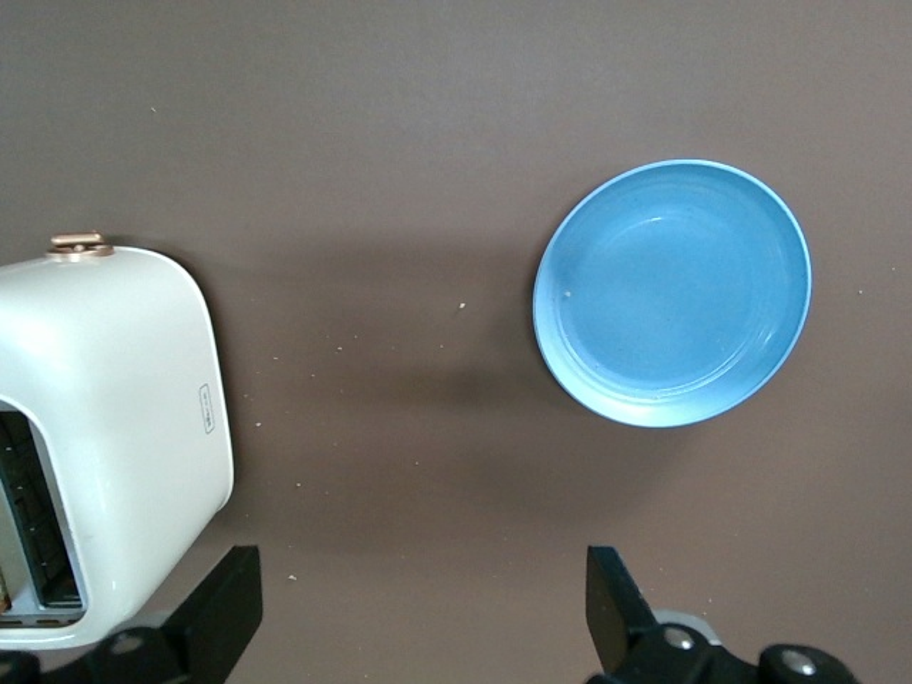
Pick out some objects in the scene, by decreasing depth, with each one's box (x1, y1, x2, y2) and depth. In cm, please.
1. blue plate: [533, 160, 811, 428]; 41.4 cm
2. white toaster: [0, 234, 232, 650]; 30.9 cm

